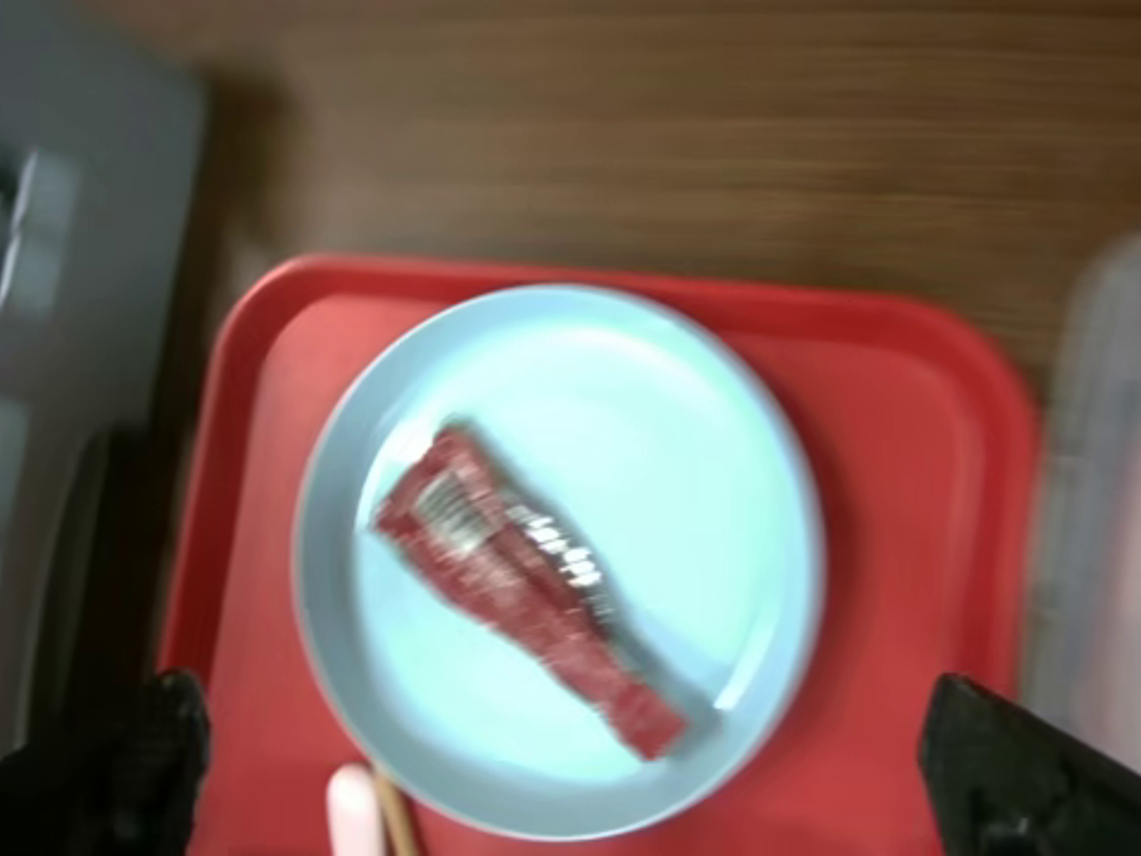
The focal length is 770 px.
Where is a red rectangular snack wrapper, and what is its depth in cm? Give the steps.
Pixel: (440, 514)
Endpoints: (410, 469), (672, 745)
Size in the image = sqrt((672 - 410)^2 + (745 - 469)^2) = 381 px
Real size ≈ 13.1 cm
Depth = focal length * real size / size in the image = 770 * 13.1 / 381 = 26.5 cm
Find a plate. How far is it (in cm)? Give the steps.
Pixel: (626, 417)
Endpoints: (295, 562), (823, 562)
Size in the image = 823 - 295 = 528 px
Real size ≈ 18.4 cm
Depth = focal length * real size / size in the image = 770 * 18.4 / 528 = 26.8 cm
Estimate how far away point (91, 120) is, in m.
0.30
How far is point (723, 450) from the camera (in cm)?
25.2
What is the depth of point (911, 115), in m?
0.26
